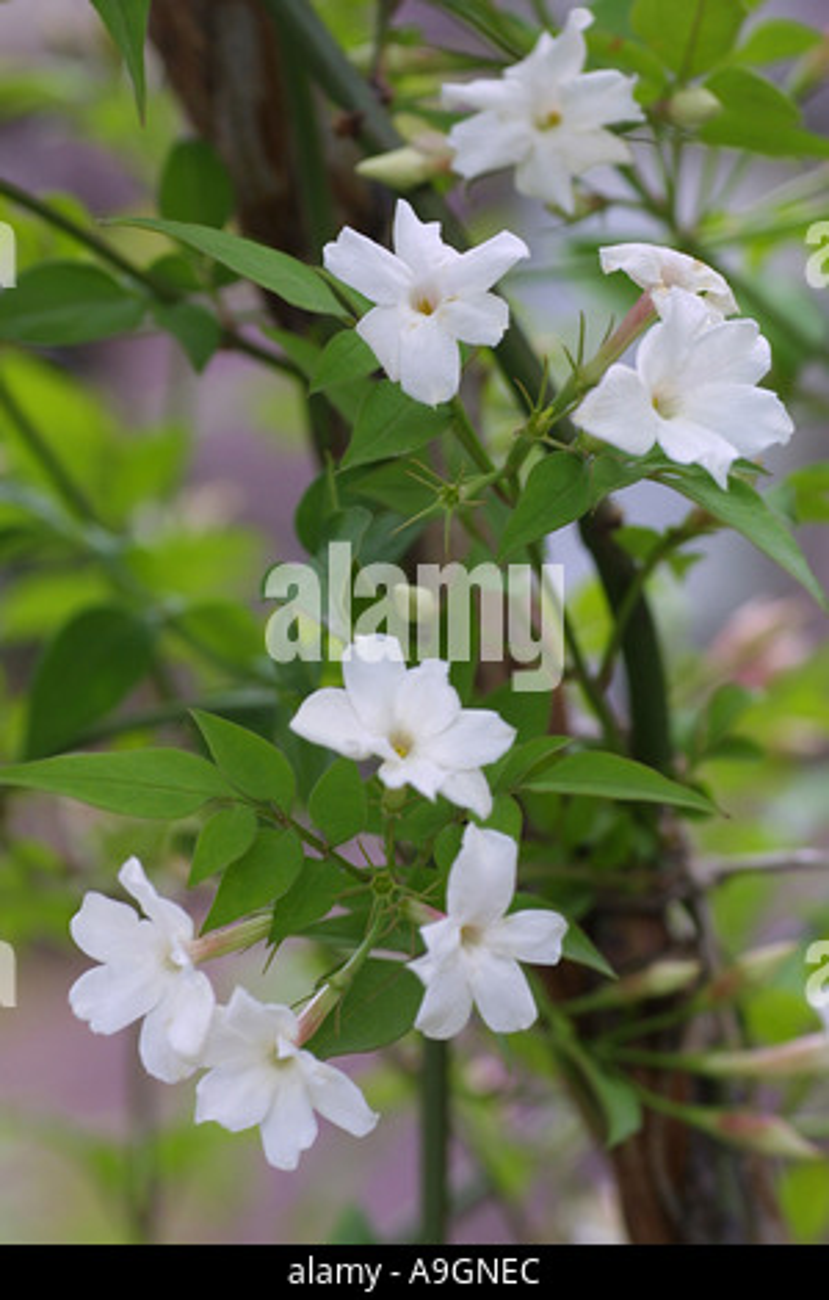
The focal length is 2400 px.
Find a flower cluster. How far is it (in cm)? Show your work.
Location: (280, 1035)
Opposite edges: (175, 1080), (512, 731)
Apparent size = √((512 − 175)² + (1080 − 731)²) = 485 px
Physical size ≈ 5.5 cm
Depth = focal length × physical size ÷ apparent size = 2400 × 5.5 ÷ 485 = 27.2 cm
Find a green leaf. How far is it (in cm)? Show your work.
Location: (250, 264)
Opposite edges: (120, 219), (344, 308)
Apparent size = √((344 − 120)² + (308 − 219)²) = 241 px
Physical size ≈ 2.8 cm
Depth = focal length × physical size ÷ apparent size = 2400 × 2.8 ÷ 241 = 27.9 cm
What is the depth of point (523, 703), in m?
0.30
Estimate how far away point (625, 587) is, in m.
0.35
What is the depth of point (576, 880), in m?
0.39
